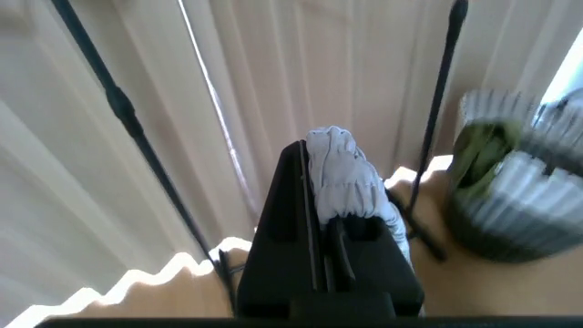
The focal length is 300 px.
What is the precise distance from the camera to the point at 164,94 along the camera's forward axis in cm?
74.4

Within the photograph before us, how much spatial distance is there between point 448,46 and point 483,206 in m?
0.518

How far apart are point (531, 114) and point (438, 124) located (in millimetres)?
281

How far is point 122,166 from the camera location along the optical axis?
2.641ft

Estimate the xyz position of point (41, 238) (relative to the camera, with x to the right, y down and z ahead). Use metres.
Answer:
(-0.724, 0.228, 0.864)

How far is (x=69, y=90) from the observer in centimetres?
63.9

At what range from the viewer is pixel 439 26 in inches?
34.00

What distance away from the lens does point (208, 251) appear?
85.3 centimetres

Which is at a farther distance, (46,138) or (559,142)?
(559,142)

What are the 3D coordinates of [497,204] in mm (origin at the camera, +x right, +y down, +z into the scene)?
(622, 130, 874)

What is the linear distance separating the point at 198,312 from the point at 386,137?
933mm

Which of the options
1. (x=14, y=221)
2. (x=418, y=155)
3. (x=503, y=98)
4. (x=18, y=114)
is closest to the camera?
(x=18, y=114)

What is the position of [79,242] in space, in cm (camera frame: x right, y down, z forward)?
(-66.8, 26.3, 94.3)

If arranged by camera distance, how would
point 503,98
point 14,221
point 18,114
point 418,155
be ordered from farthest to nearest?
point 418,155
point 503,98
point 14,221
point 18,114

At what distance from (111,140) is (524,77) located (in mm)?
1464

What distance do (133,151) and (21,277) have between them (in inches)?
24.55

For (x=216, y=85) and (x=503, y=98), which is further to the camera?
(x=503, y=98)

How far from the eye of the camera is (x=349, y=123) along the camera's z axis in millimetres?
976

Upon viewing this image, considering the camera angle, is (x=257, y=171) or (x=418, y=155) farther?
(x=418, y=155)

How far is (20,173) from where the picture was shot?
0.741m

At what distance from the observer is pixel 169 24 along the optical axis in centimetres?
61.1

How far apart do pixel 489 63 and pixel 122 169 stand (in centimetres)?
123.5

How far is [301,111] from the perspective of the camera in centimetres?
88.6
